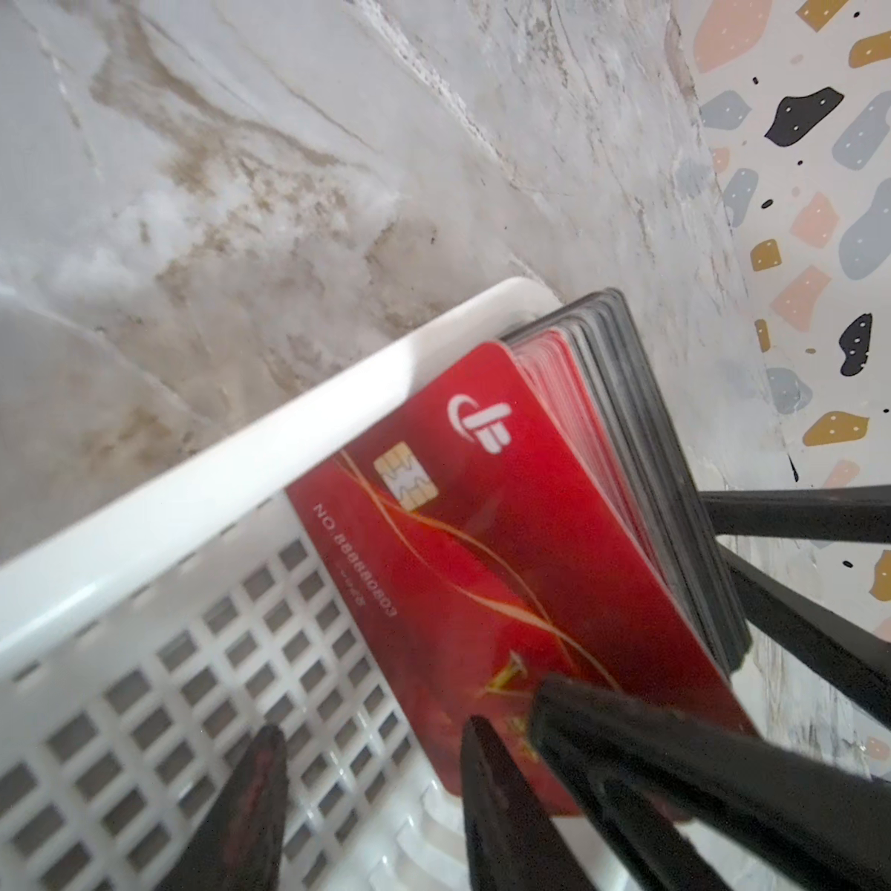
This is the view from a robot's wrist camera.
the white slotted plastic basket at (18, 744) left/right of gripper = left
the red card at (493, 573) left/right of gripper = right
